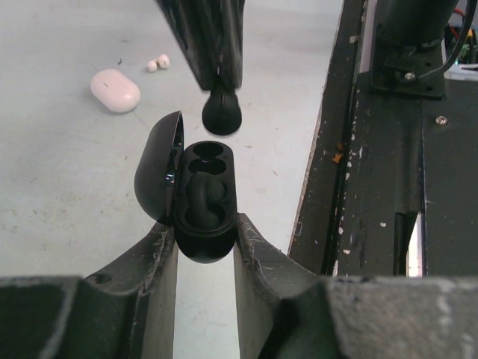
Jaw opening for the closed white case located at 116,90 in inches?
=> about 1.6 inches
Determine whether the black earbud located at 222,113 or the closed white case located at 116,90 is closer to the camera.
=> the black earbud
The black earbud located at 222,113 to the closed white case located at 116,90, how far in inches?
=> about 9.8 inches
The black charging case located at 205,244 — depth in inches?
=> about 4.5 inches
